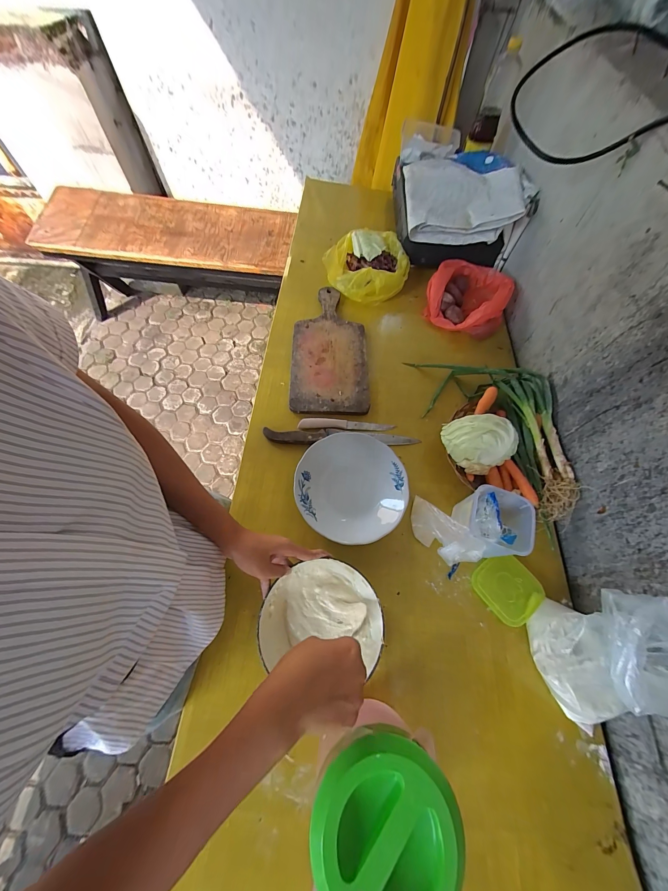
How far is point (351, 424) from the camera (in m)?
0.605
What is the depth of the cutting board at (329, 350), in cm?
69.5
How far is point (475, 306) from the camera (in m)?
0.724
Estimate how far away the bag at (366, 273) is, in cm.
79.5
